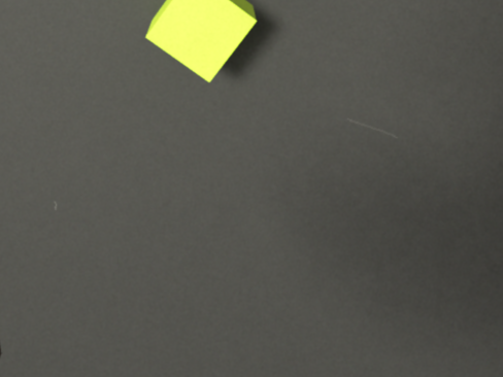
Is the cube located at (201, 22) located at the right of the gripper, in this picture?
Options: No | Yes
No
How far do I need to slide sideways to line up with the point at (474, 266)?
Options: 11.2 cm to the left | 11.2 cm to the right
11.2 cm to the right
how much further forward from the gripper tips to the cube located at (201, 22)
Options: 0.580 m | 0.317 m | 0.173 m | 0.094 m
0.173 m
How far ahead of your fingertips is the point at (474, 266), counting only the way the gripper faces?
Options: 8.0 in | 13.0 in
8.0 in
